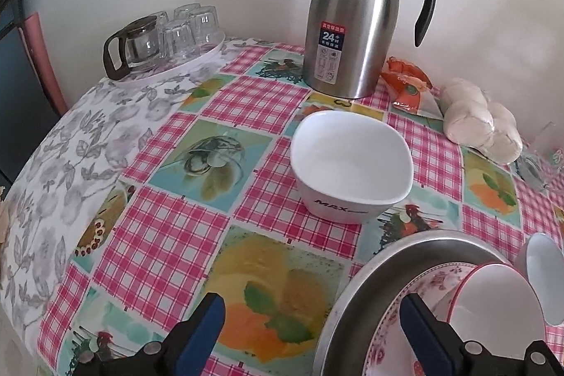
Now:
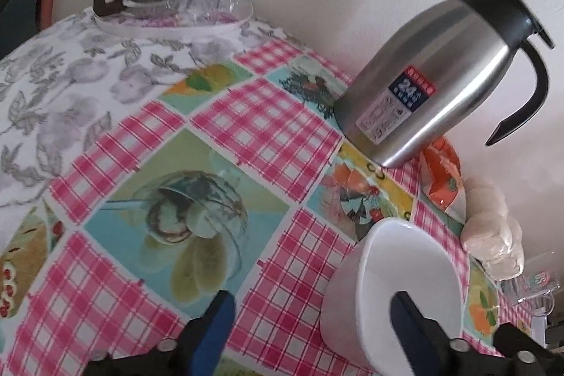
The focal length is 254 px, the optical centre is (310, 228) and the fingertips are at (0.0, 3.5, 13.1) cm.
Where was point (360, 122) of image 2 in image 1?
[316, 74]
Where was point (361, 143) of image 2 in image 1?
[326, 89]
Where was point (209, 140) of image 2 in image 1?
[214, 120]
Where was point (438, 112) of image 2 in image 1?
[366, 42]
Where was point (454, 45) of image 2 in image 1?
out of view
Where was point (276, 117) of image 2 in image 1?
[256, 94]
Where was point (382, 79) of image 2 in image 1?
[315, 39]
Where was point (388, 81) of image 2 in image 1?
[317, 39]
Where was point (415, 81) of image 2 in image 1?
[330, 29]
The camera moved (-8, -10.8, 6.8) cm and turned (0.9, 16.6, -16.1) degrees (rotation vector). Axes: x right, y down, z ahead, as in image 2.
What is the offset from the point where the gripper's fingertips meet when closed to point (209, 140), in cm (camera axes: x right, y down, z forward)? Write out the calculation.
In image 1: (214, 120)
Lens distortion: too large to triangulate
Depth by eye ~ 19.1 cm
Right of the camera ~ -8.5 cm
Down from the camera ~ -7.4 cm
Offset = (right, down, depth) - fingertips = (-8.5, -7.4, 19.1) - (0.0, 3.5, 13.1) = (-8.5, -10.9, 6.0) cm
Between the fingers? no
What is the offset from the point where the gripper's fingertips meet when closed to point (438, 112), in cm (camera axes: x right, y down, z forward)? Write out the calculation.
In image 1: (366, 42)
Lens distortion: large, but it mostly cancels out here
With the camera's turn undone = (366, 42) rotated by (-0.9, -16.6, 16.1) degrees = (338, 68)
Disparity in x = 338 - 438 = -100 px
Pixels from centre = 338 - 310 = 28 px
Depth = (focal length * move right - pixels from centre * move ahead) / disparity = (254 * (-8) - 28 * 6.8) / (-100) = (-2032 - 190.4) / (-100) = -2222.4 / (-100) = 22.2 cm
Right of the camera ~ 13.4 cm
Down from the camera ~ -12.2 cm
Offset = (right, down, depth) - fingertips = (13.4, -12.2, 22.2) - (0.0, 3.5, 13.1) = (13.4, -15.7, 9.1) cm
Between the fingers? no
